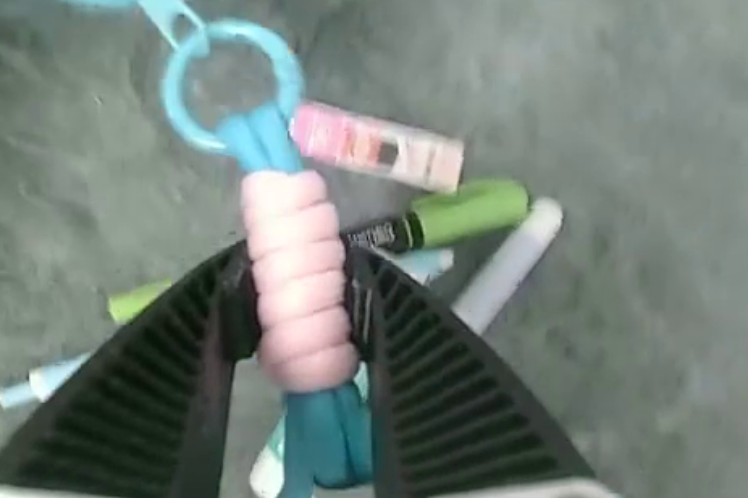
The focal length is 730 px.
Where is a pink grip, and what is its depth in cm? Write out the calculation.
Pixel: (309, 354)
Opposite edges: (288, 175), (312, 390)
Size in the image = √((312 − 288)² + (390 − 175)²) = 216 px
Real size ≈ 3.8 cm
Depth = focal length × real size ÷ size in the image = 730 × 3.8 ÷ 216 = 12.8 cm
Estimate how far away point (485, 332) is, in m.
0.250
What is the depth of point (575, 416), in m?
0.253
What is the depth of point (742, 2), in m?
0.290
